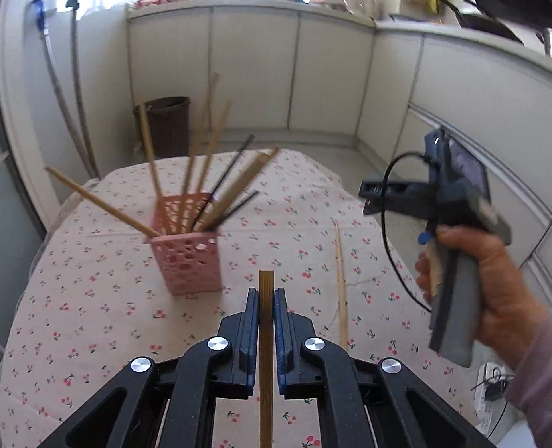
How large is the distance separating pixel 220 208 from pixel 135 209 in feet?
0.93

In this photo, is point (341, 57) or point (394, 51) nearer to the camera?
point (394, 51)

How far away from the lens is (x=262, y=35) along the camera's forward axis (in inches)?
34.96

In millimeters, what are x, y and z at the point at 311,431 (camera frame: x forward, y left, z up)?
(171, -36, -196)

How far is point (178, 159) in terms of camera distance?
52.6cm

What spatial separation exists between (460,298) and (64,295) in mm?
448

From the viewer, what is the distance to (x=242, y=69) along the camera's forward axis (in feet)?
3.26

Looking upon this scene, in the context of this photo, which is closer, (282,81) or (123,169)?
(123,169)

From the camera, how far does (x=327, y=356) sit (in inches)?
2.68

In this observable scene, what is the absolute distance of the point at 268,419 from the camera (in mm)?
95

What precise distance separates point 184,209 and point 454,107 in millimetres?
861

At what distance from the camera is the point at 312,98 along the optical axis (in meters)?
1.14

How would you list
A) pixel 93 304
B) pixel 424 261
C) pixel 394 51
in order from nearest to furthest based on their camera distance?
pixel 424 261, pixel 93 304, pixel 394 51

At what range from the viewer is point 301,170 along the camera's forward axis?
0.52 meters

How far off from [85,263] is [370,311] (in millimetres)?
414

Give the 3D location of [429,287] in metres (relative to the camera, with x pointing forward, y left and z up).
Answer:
(0.177, -0.133, -0.053)

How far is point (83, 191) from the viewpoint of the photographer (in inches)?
5.59
